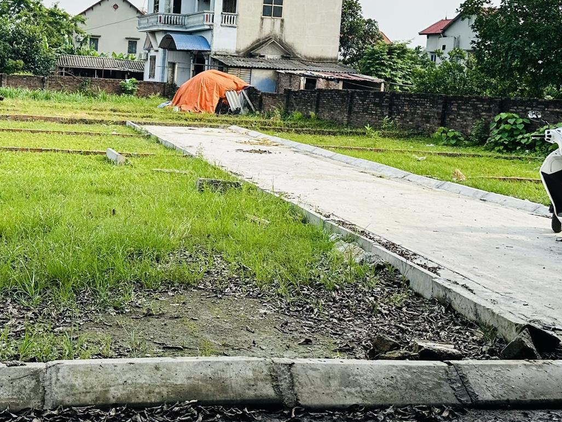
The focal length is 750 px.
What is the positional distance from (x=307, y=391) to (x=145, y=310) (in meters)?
1.33

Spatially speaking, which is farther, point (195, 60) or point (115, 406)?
point (195, 60)

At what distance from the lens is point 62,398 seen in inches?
121

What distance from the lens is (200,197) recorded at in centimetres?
785

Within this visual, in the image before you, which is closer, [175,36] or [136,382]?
[136,382]

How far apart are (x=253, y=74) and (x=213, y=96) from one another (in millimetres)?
10161

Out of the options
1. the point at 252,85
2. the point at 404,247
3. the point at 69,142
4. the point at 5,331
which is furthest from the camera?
the point at 252,85

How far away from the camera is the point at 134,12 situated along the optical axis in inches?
2372

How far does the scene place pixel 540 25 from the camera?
20283 mm

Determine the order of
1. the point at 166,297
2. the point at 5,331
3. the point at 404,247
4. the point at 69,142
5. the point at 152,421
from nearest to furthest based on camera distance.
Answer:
the point at 152,421
the point at 5,331
the point at 166,297
the point at 404,247
the point at 69,142

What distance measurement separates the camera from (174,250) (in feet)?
18.7

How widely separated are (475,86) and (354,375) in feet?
75.1

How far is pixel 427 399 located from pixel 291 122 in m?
22.7

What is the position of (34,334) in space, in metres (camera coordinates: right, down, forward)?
(-1.24, 0.62, 3.75)

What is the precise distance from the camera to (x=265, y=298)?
15.9ft

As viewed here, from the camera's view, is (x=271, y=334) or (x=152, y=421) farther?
(x=271, y=334)

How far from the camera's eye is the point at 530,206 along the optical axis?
9.45 metres

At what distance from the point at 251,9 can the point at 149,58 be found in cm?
818

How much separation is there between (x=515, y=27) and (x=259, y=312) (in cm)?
1829

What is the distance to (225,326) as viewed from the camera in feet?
13.9

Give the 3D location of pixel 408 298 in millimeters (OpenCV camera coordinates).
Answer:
(813, 555, 5129)

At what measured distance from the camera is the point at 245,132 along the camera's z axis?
21215 millimetres

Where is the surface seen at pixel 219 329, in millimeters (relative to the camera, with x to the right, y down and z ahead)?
(-343, 637, 4174)
